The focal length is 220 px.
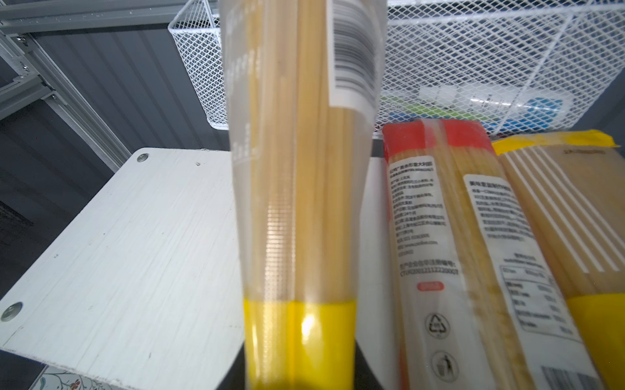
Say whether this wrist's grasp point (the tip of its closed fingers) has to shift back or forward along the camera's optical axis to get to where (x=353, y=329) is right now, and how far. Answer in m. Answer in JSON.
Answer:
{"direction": "back", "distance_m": 0.045}

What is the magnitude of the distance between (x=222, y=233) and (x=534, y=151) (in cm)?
26.0

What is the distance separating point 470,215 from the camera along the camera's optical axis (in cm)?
14.0

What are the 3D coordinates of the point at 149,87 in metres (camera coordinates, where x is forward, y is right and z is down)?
(0.429, -0.296, -0.188)

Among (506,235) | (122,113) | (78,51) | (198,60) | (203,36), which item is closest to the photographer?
(506,235)

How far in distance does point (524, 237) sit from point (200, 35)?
291mm

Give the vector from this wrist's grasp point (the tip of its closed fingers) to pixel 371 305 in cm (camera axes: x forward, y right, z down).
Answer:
(4.8, 4.7, 2.0)

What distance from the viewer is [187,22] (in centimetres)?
24.5

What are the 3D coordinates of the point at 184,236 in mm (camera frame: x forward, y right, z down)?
(191, -102, 38)

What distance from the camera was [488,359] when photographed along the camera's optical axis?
97 millimetres

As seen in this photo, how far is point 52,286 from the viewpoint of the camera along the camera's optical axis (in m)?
0.176

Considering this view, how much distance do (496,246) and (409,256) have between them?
0.155 feet

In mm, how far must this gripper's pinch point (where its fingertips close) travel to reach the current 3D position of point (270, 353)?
51

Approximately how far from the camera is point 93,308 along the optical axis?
161 millimetres

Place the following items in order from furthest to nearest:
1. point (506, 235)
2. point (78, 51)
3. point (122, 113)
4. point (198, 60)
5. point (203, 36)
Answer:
point (122, 113) → point (78, 51) → point (198, 60) → point (203, 36) → point (506, 235)

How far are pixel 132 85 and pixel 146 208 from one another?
1.160 feet

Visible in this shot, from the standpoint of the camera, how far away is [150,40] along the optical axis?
357 millimetres

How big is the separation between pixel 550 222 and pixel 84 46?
0.662m

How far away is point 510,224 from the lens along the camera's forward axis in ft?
0.435

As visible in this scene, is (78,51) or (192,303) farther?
(78,51)

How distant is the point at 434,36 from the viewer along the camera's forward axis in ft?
0.552

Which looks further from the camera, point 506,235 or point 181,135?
point 181,135

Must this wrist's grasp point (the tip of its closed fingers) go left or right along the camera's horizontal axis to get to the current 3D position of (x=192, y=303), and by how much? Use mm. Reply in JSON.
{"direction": "left", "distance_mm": 76}

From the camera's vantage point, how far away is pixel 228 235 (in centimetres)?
18.7

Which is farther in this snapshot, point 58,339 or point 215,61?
point 215,61

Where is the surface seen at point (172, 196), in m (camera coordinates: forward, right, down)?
(0.222, -0.131, 0.006)

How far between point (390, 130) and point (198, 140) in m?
0.444
